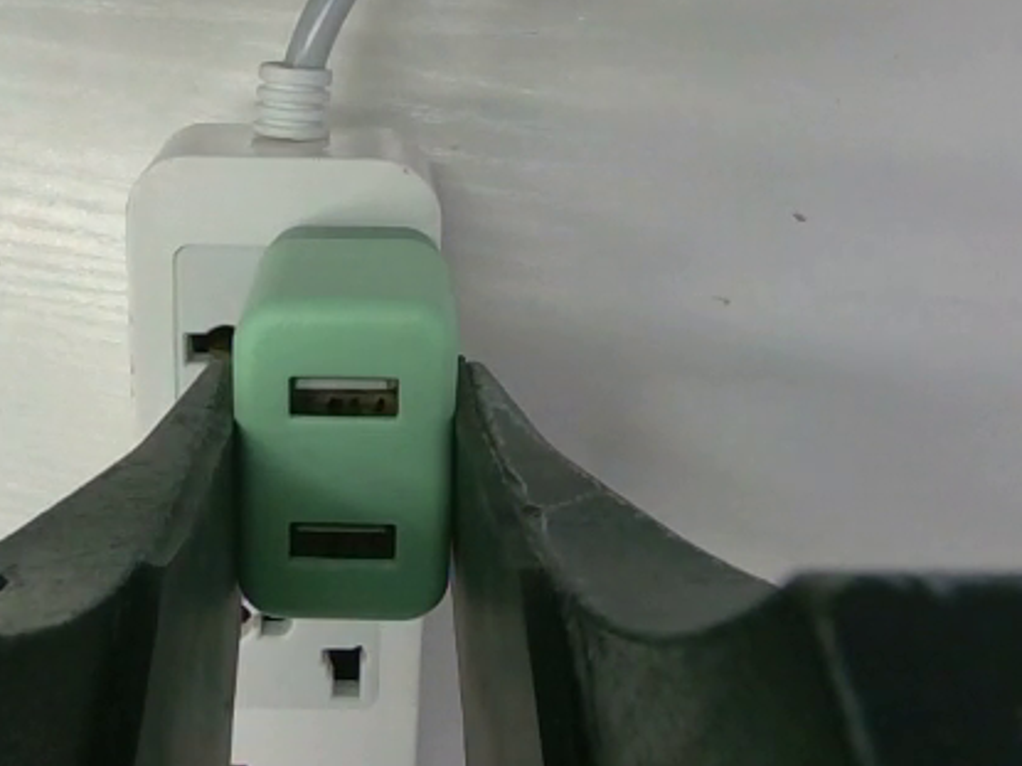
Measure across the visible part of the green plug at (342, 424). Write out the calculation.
True size: about 2.4 cm
Edges: (237, 424), (449, 424)
Apparent size = 449 - 237 = 212 px
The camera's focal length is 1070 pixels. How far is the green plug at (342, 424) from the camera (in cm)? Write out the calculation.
Distance = focal length * true size / apparent size = 1070 * 2.4 / 212 = 12.1 cm
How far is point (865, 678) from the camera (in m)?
0.032
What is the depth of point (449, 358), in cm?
12.0
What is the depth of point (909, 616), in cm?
3.4
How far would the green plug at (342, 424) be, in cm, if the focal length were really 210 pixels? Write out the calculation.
Distance = focal length * true size / apparent size = 210 * 2.4 / 212 = 2.4 cm
